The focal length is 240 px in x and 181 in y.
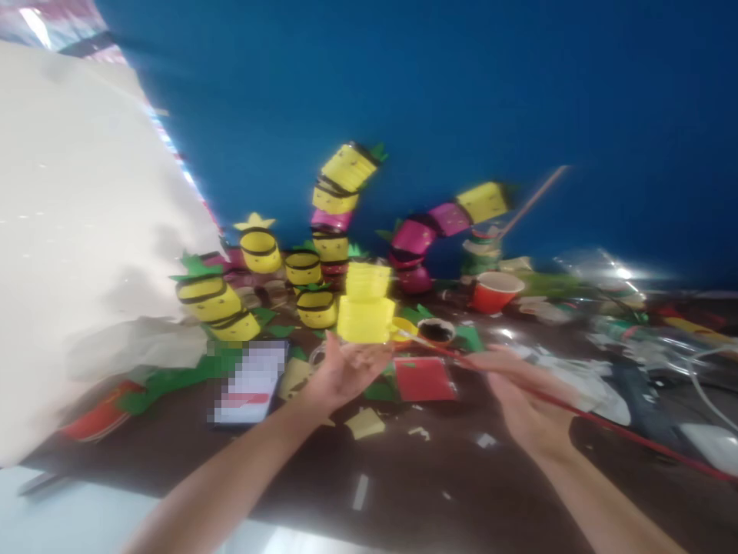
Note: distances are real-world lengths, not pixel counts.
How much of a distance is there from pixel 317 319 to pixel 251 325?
0.114m

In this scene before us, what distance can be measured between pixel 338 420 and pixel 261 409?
0.104 metres

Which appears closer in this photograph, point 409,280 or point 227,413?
point 227,413

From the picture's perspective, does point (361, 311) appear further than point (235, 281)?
No

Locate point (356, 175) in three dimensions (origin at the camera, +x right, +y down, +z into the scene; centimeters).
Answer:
(-1.8, -19.9, 35.8)

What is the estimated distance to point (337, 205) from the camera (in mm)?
390

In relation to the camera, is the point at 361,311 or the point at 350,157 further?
the point at 350,157

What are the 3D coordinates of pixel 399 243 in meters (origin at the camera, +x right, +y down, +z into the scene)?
(0.052, -0.075, 0.420)

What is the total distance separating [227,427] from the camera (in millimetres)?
307

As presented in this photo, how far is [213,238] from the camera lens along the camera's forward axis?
18.90 inches

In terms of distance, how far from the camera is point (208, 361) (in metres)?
0.372

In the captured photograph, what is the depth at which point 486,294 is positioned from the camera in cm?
44.2

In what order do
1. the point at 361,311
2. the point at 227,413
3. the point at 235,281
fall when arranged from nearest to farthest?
the point at 361,311 → the point at 227,413 → the point at 235,281

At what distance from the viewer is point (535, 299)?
0.504m

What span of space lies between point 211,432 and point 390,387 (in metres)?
0.240

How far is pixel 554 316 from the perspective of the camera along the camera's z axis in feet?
1.476

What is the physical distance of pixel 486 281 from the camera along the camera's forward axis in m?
0.451

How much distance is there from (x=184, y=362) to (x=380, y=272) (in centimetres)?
33.5

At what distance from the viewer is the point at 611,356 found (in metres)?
0.389

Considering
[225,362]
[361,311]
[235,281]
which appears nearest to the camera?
[361,311]

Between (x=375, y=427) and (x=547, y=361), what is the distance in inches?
10.74

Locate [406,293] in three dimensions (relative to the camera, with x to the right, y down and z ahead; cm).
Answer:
(8.0, 4.8, 52.3)

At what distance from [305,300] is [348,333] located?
16.4 cm
